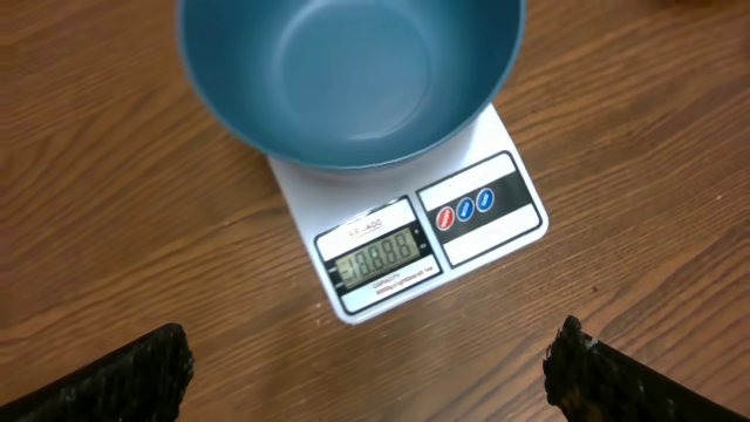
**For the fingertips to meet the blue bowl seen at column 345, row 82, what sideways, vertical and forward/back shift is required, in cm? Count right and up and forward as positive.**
[-2.0, 3.9, 18.3]

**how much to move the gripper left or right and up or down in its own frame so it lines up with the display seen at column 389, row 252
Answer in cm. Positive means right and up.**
[0.9, -6.0]

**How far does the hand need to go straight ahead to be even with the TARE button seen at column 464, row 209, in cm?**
15.3

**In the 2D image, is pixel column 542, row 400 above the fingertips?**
no

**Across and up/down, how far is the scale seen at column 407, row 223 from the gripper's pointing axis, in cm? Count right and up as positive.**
[2.0, -4.3]

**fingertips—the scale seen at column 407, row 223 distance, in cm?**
15.5

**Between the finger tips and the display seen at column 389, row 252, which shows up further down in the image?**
the finger tips

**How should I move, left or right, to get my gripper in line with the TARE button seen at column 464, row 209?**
right

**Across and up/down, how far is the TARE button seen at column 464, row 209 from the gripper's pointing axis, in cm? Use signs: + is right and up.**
[5.8, -3.6]

